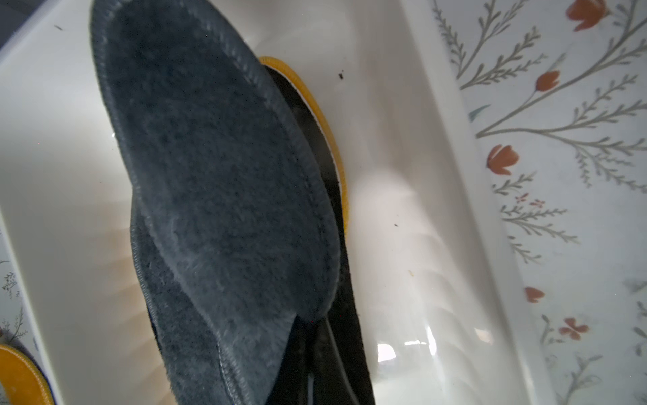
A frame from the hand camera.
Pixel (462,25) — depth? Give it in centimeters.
12.2 centimeters
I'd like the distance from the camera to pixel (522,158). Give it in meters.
0.123 meters
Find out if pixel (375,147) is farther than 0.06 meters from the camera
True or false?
true
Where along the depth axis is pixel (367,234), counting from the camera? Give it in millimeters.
146 millimeters
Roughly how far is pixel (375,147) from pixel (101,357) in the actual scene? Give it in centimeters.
22.7 centimeters
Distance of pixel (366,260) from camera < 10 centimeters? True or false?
false
